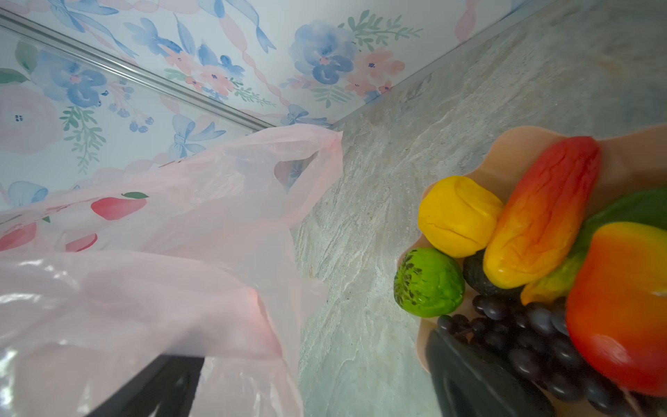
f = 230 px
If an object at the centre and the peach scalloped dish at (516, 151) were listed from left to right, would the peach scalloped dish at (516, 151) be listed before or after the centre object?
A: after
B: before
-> A
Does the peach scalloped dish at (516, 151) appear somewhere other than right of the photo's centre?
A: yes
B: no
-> B
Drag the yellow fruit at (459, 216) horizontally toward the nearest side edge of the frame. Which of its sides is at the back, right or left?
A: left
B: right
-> A
